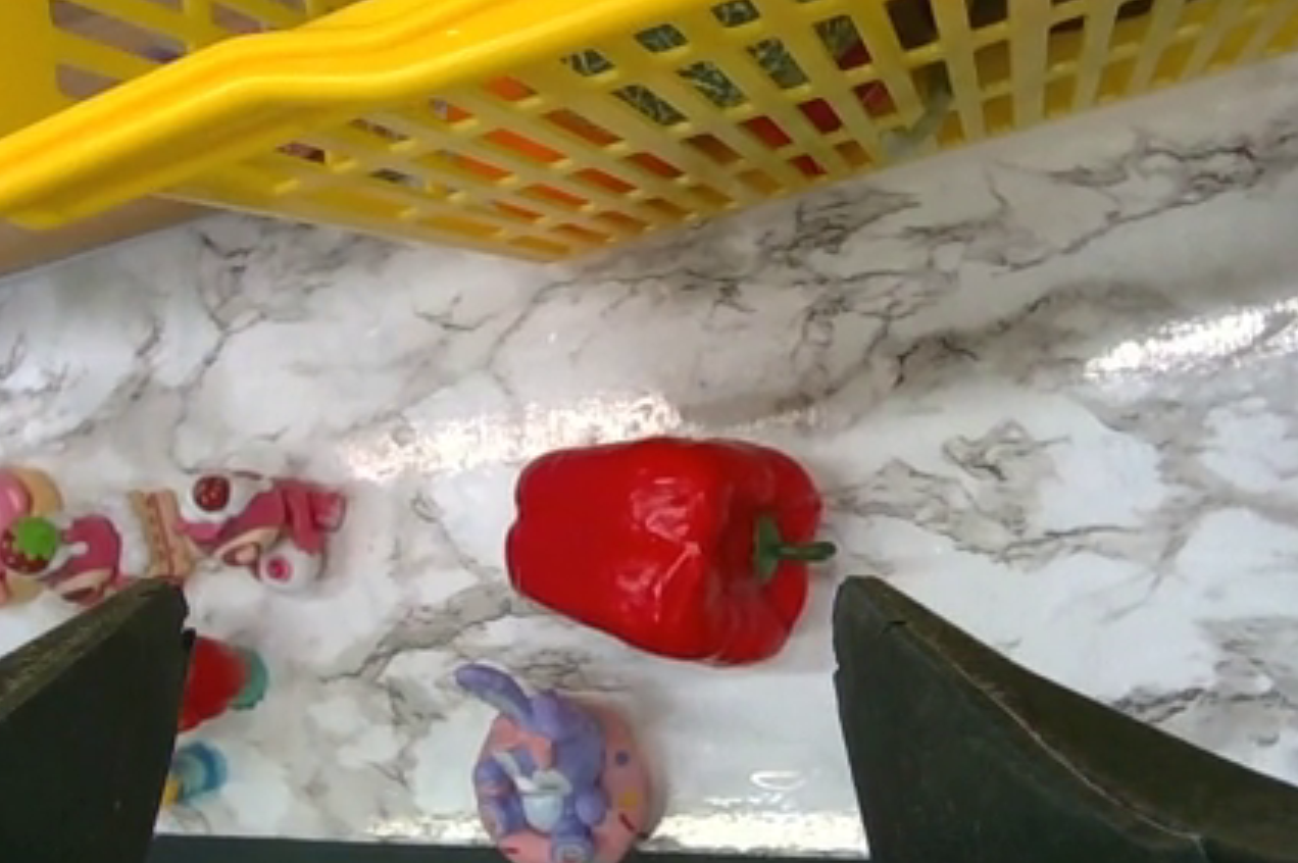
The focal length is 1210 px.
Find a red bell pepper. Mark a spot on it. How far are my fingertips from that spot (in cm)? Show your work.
Where the fingertips would meet: at (503, 609), depth ≈ 14.9 cm
Red bell pepper: at (678, 549), depth ≈ 33.8 cm
Ahead = object depth - fingertip depth = 33.8 - 14.9 = 18.9 cm
Right of the fingertips ≈ 4.1 cm
Down from the fingertips ≈ 0.8 cm
Total distance = sqrt(ahead^2 + right^2 + down^2) = sqrt(18.9^2 + 4.1^2 + 0.8^2) = 19.4 cm
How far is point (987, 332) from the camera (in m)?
0.374
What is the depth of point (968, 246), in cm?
37.8
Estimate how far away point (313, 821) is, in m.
0.464
